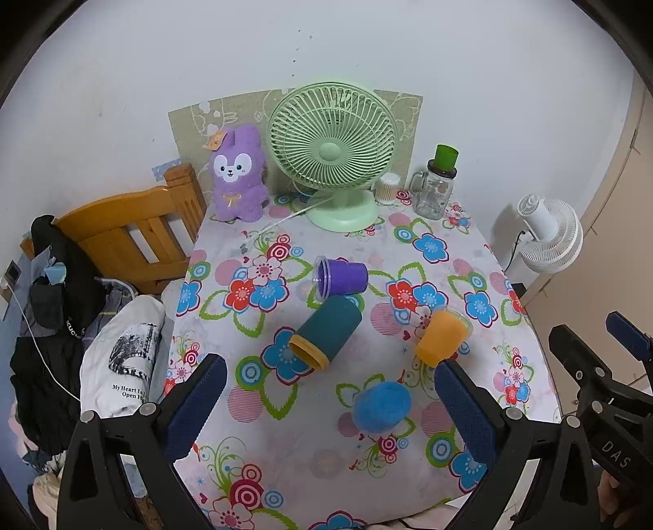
Okay, the orange cup at (x=443, y=337) versus the purple cup at (x=341, y=276): which one's closer to the camera? Reply in plain English.
=> When the orange cup at (x=443, y=337) and the purple cup at (x=341, y=276) are compared by distance to the camera, the closer is the orange cup.
between the cotton-swab jar at (x=388, y=188) and the blue cup at (x=382, y=405) which is further from camera
Reply in plain English.
=> Comparing the blue cup at (x=382, y=405) and the cotton-swab jar at (x=388, y=188), the more distant object is the cotton-swab jar.
Work out how far the flowered tablecloth at (x=286, y=449) is from the camera's viewpoint. Reply in plain English.
=> Measured from the camera, the flowered tablecloth at (x=286, y=449) is 0.292 m away.
How far does the camera sit from the purple plush rabbit at (x=237, y=175)? Reply in plain English.
=> The distance from the camera to the purple plush rabbit at (x=237, y=175) comes out to 0.480 m.
Between the dark teal cup at (x=327, y=332) and the wooden chair at (x=131, y=232), which is nearer the lens? Reply in plain English.
=> Comparing how far the wooden chair at (x=131, y=232) and the dark teal cup at (x=327, y=332) are from the camera, the nearer is the dark teal cup.
